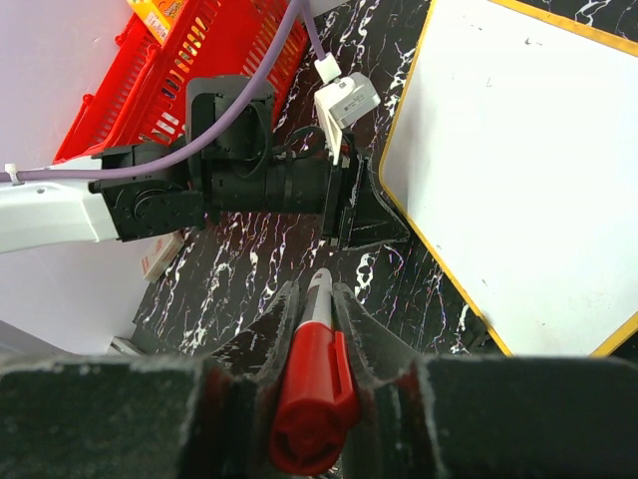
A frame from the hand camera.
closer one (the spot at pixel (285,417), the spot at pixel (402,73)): The spot at pixel (285,417)
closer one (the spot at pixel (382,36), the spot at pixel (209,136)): The spot at pixel (209,136)
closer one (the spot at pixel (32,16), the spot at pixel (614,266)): The spot at pixel (614,266)
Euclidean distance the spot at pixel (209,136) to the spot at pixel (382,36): 44.8 centimeters
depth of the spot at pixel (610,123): 21.8 centimeters
